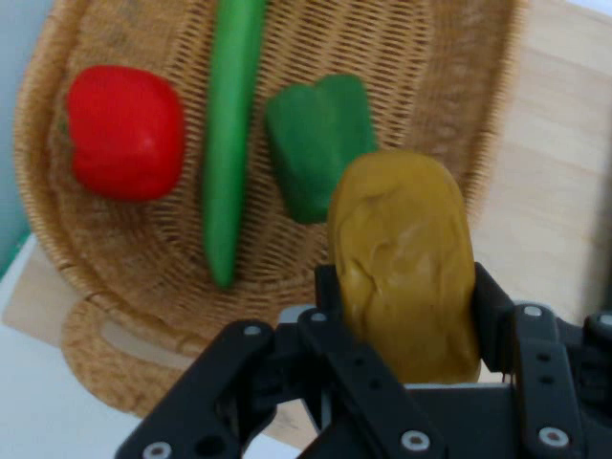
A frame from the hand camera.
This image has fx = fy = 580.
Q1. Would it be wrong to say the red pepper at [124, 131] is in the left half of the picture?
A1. no

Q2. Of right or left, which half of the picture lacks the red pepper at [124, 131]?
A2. right

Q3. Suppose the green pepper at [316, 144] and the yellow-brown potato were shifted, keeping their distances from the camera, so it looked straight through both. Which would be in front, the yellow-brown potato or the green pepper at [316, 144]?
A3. the yellow-brown potato

